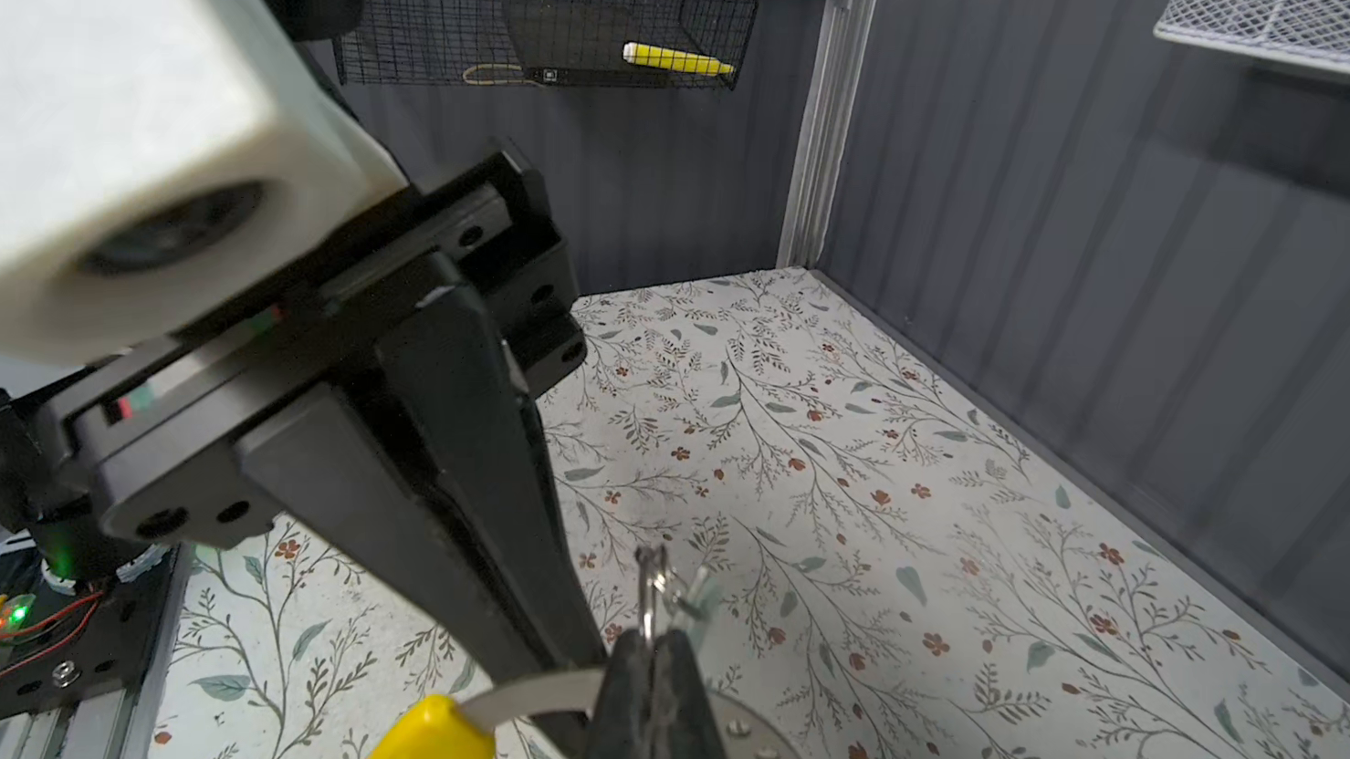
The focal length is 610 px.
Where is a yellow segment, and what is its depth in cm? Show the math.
Position in the image: (642, 53)
Endpoints: (622, 51), (732, 70)
Size in the image = √((732 - 622)² + (70 - 51)²) = 112 px
Physical size ≈ 11.1 cm
Distance = focal length · physical size / size in the image = 610 · 11.1 / 112 = 60.5 cm
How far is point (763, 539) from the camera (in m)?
0.485
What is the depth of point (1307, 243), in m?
0.431
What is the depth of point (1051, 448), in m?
0.633
